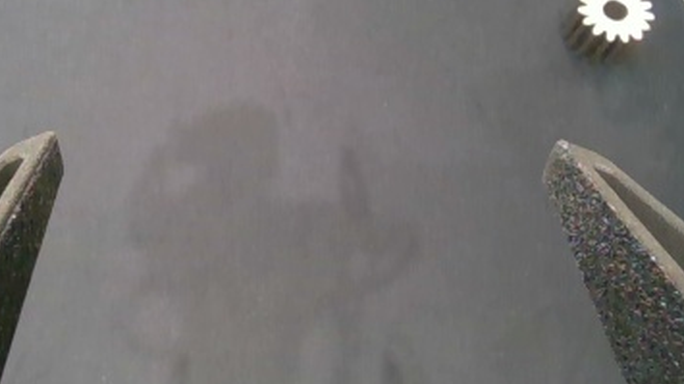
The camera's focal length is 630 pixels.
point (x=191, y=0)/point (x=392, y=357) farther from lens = point (x=191, y=0)
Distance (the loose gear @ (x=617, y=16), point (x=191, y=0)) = 259mm
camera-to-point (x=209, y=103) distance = 367mm
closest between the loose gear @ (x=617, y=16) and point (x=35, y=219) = point (x=35, y=219)
